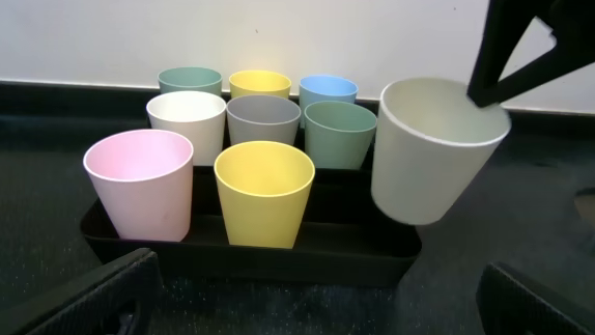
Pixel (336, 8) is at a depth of 49 cm.
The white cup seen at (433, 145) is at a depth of 19 cm.
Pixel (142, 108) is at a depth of 51 cm.
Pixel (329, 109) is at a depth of 41 cm.
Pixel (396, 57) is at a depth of 53 cm.
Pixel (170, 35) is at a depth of 49 cm.
